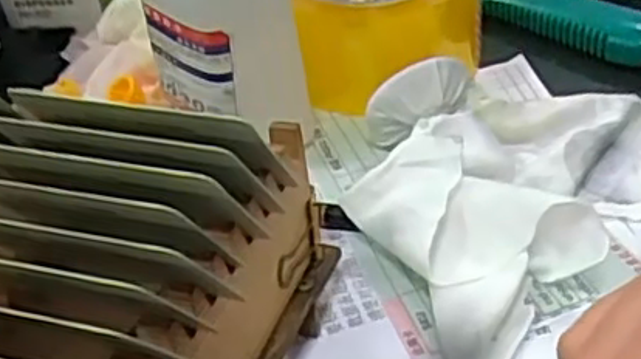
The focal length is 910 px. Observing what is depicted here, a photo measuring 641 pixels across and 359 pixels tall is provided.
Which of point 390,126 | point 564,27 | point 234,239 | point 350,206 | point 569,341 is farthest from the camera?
point 564,27

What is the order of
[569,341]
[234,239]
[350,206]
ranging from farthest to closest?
[350,206], [234,239], [569,341]

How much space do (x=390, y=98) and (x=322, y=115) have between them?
0.191 ft

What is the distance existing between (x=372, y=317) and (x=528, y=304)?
0.200ft

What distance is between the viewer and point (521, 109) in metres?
0.419

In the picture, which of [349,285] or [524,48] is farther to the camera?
[524,48]

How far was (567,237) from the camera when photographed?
351mm

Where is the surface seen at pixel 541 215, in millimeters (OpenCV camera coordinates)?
(82, 13, 336)

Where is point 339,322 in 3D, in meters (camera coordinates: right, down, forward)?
(0.008, 0.056, 0.353)

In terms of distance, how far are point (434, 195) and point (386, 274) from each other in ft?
0.128

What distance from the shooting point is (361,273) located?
0.373 m

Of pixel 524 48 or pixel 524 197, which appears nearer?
pixel 524 197

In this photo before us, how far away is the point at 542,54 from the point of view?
49.0 cm

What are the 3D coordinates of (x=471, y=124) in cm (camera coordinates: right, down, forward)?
(6.5, -2.4, 39.3)

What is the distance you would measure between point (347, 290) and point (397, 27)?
141 mm

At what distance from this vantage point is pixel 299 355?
0.342 m

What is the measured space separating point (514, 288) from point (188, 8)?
0.598ft

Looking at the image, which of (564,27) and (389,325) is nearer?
(389,325)

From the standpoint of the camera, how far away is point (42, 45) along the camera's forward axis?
0.536m

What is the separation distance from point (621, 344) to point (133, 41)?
369 mm

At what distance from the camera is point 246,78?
17.16 inches

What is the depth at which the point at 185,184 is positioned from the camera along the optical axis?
0.942 ft

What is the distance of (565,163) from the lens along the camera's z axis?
0.397m
